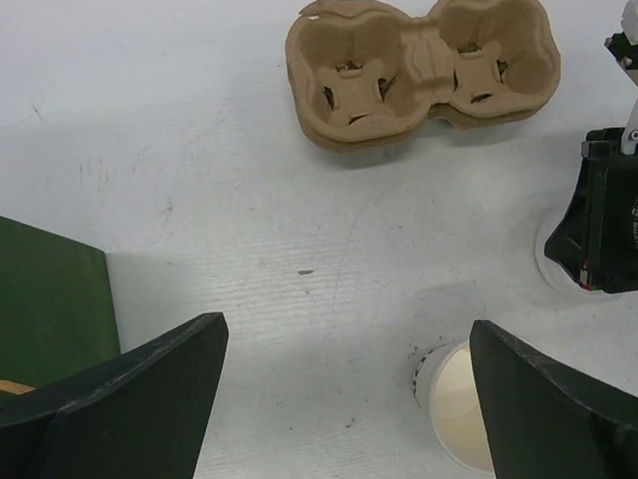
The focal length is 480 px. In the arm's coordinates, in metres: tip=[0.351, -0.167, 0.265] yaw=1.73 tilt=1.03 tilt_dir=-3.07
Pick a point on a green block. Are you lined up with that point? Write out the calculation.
Green block: pixel (47, 318)
Going straight down, the gripper lands at: (318, 335)
Error right in the picture ≈ -0.158 m
Error up in the picture ≈ 0.006 m
Picture right, in the arm's axes = (cos(yaw), sin(yaw)) = (cos(1.73), sin(1.73)) = (-0.159, 0.987)
Picture up, in the arm's axes = (-sin(yaw), cos(yaw)) = (-0.987, -0.159)
Move = error right · picture right + error up · picture up = -0.158 · (-0.159, 0.987) + 0.006 · (-0.987, -0.159) = (0.019, -0.157) m
Goal = tip + move = (0.351, -0.167) + (0.019, -0.157) = (0.370, -0.324) m
Length of the move = √(0.019² + (-0.157)²) = 0.158 m
Lined up (within 0.02 m)? 0.158 ≥ 0.02, so no
